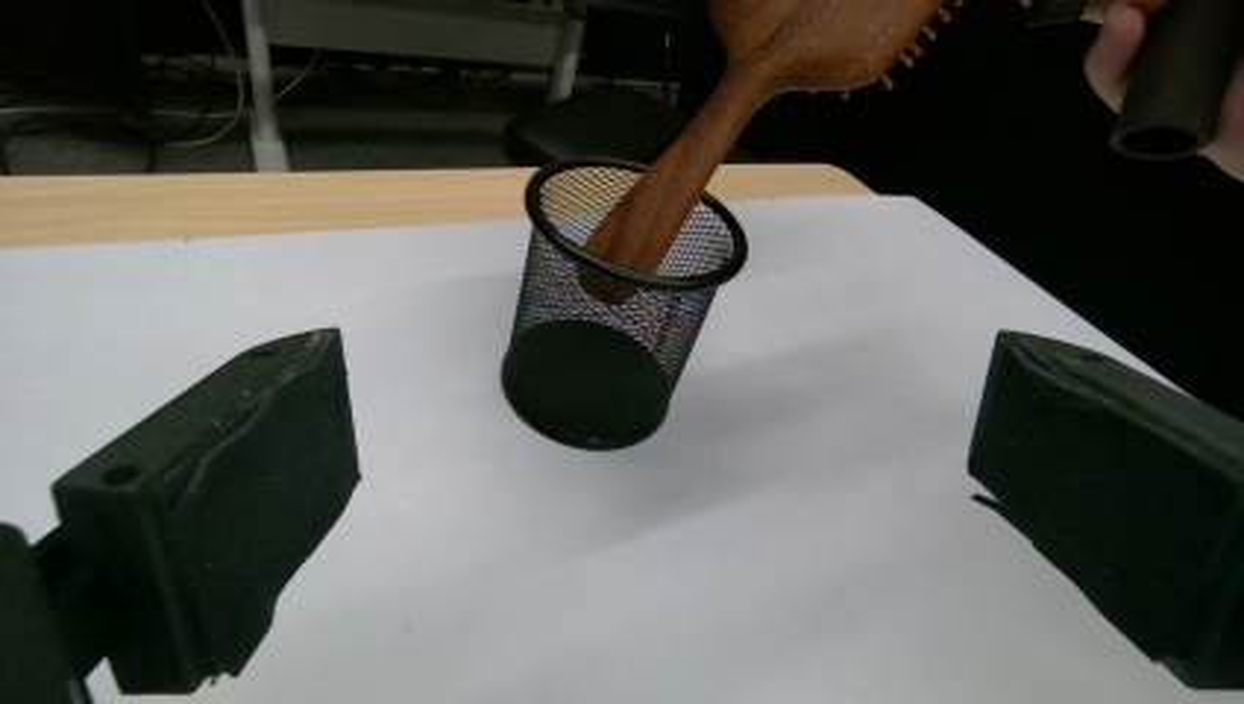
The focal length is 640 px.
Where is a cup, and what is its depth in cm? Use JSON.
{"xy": [597, 353], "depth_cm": 24.8}
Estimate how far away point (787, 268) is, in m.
0.44
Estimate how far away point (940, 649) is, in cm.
25.4
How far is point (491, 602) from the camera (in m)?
0.22
